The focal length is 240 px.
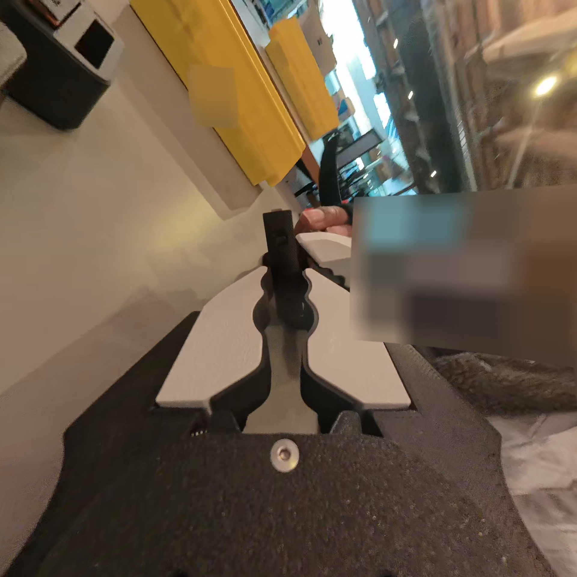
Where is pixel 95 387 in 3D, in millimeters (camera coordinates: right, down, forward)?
(-97, 50, 122)

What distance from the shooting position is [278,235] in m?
0.126

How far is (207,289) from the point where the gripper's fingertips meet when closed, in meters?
0.109

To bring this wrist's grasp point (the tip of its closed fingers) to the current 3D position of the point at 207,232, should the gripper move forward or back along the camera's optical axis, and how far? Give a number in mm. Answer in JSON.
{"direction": "forward", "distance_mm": 115}

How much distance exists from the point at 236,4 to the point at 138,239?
0.665 meters

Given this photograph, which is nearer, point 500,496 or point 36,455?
point 500,496

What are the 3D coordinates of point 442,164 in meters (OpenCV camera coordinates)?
(3.005, -2.408, 4.714)

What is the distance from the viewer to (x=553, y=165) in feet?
10.780

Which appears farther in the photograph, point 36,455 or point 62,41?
point 62,41

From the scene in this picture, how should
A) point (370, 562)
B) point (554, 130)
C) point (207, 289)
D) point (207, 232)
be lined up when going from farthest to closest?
1. point (554, 130)
2. point (207, 232)
3. point (207, 289)
4. point (370, 562)

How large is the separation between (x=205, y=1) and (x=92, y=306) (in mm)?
399

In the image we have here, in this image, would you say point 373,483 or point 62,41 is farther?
point 62,41

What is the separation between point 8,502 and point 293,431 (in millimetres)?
200

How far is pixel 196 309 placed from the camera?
0.202 m

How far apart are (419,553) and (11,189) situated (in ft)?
0.684

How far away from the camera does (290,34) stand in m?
0.646

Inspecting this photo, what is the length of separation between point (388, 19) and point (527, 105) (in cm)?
273.3

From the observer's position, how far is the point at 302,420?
26.6cm

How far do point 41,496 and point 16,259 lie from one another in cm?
10.3

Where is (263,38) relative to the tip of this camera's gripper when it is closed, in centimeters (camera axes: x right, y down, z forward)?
(-8.0, -80.8, 65.0)

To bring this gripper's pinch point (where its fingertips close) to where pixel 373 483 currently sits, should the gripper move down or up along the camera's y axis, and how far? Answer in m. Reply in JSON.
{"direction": "down", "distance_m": 0.046}

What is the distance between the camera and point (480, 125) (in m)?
3.935

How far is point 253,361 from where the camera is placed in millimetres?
74

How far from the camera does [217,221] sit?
285 millimetres

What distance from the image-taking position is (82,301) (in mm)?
133

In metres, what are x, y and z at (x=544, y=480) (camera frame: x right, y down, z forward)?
(0.212, 0.159, 0.200)

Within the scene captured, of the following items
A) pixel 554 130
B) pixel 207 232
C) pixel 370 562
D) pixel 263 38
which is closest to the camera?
pixel 370 562
